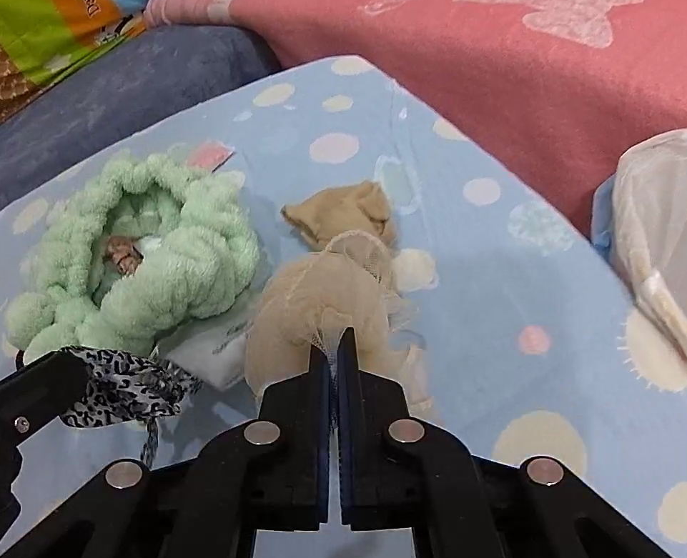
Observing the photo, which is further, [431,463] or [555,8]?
[555,8]

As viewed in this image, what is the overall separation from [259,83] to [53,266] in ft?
1.204

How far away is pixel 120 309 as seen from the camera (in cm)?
21.5

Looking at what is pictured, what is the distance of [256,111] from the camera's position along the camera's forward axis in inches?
17.90

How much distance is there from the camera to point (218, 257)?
0.246 m

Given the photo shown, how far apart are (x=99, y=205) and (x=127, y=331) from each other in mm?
109

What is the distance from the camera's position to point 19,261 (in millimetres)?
388

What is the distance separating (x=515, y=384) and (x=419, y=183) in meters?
0.174

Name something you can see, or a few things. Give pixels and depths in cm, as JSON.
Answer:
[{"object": "table", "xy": [581, 398], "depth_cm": 20.9}, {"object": "leopard-print cloth", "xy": [124, 385], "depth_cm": 15.7}]

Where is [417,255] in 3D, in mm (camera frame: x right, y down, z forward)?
(49, -15, 291)

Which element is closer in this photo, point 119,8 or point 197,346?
point 197,346

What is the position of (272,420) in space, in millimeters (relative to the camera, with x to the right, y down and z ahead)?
(-15, 31, 92)

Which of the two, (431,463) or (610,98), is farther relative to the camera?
(610,98)

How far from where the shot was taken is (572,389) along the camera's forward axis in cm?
21.3

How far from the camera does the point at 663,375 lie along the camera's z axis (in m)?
0.200

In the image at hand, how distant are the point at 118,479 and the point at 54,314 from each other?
219 mm

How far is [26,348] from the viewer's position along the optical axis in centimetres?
22.2

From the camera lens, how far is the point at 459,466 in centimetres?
7.3
